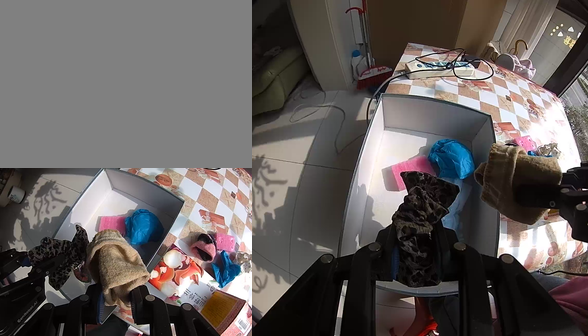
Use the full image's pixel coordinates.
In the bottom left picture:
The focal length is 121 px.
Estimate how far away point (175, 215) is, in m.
0.264
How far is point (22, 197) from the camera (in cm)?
133.6
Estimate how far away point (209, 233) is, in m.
0.258
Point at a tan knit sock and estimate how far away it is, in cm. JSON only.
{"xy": [118, 264], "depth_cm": 9.6}
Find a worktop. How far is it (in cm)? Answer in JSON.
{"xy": [212, 192], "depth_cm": 26.3}
